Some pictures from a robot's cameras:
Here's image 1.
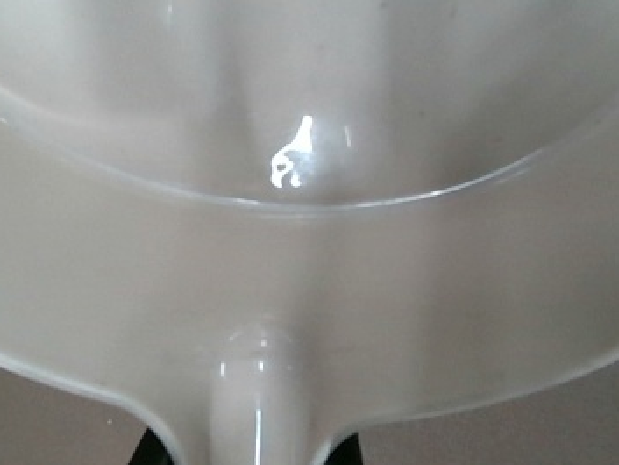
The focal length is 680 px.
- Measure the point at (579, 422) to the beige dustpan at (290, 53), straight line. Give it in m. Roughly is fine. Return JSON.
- {"result_m": 0.15}
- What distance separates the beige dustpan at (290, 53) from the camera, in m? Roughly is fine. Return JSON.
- {"result_m": 0.16}
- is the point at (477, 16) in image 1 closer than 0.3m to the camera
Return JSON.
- {"result": true}
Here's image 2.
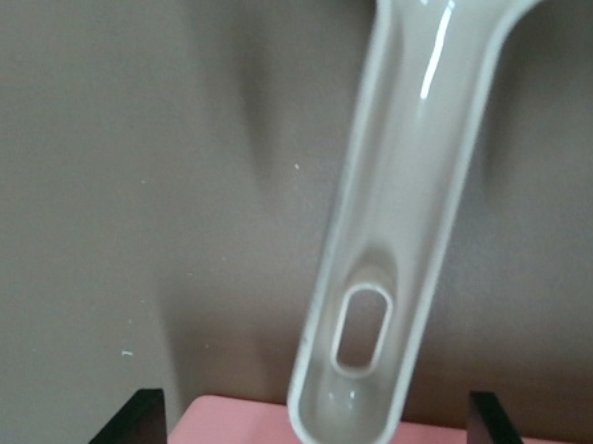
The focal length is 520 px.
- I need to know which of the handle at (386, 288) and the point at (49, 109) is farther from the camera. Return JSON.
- {"result": "point at (49, 109)"}
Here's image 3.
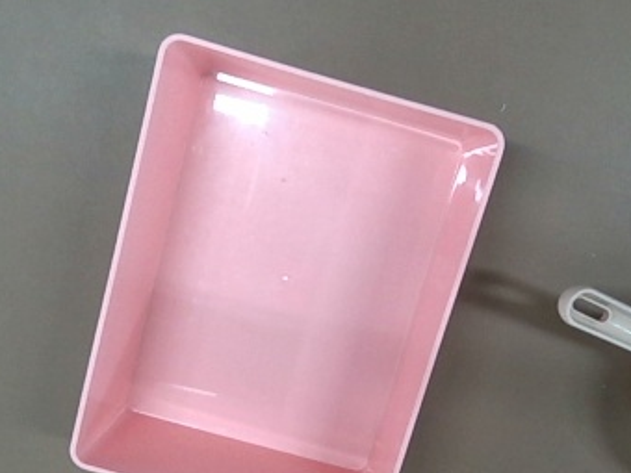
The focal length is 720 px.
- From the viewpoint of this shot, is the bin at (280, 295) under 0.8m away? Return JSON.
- {"result": true}
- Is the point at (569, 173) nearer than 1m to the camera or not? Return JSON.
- {"result": true}
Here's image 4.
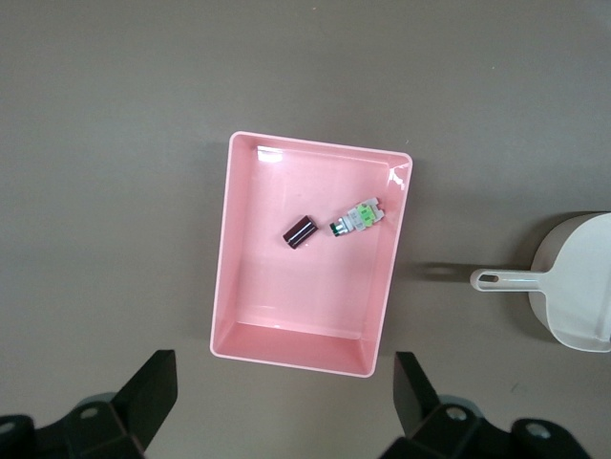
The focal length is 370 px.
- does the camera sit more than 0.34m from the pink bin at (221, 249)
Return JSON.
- {"result": true}
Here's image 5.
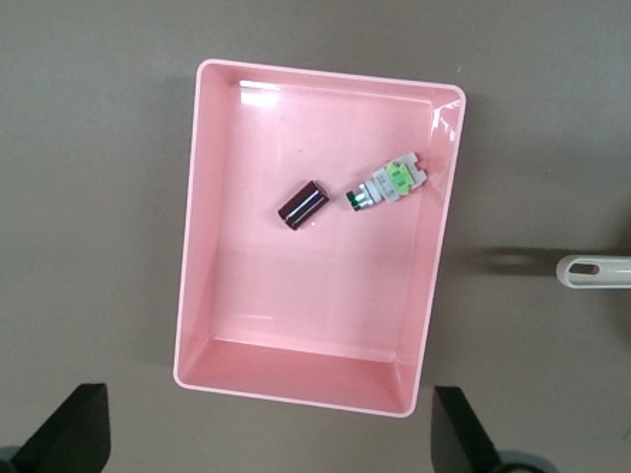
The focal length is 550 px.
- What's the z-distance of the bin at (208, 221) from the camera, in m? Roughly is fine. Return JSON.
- {"result_m": 0.57}
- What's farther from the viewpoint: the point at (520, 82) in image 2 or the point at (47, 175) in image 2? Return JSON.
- {"result": "point at (47, 175) in image 2"}
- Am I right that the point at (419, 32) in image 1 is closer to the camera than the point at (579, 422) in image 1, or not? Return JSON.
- {"result": true}
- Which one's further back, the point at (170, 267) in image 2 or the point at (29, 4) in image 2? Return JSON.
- {"result": "point at (170, 267) in image 2"}
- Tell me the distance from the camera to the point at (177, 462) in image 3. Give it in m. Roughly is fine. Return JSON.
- {"result_m": 0.57}
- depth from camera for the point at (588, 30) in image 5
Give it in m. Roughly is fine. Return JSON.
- {"result_m": 0.56}
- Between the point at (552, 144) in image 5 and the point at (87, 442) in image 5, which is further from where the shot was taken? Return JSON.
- {"result": "point at (552, 144) in image 5"}
